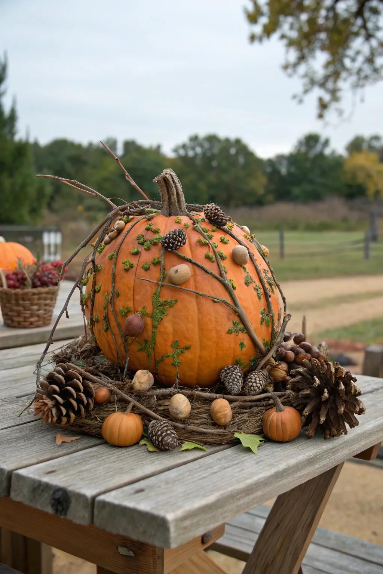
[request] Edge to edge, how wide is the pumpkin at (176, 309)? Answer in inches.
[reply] 10.5
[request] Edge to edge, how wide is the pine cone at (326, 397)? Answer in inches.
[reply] 4.3
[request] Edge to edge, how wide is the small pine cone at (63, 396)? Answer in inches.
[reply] 3.2
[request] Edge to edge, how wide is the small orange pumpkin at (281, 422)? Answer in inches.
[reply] 2.0
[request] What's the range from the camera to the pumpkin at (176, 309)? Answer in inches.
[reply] 46.5
